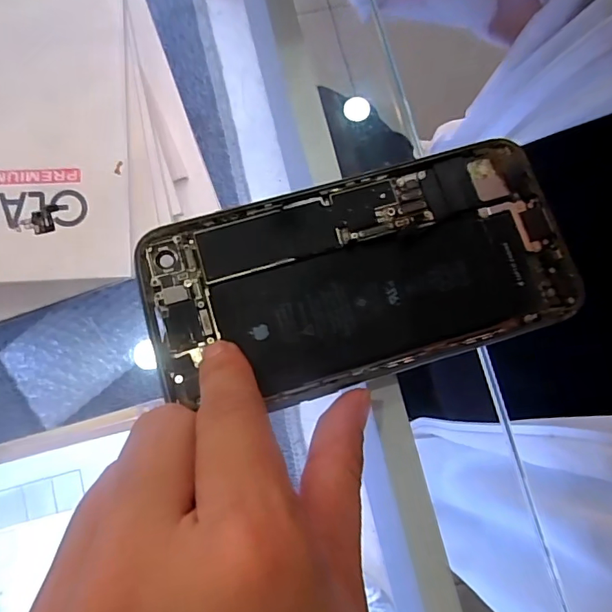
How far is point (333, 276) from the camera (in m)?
0.16
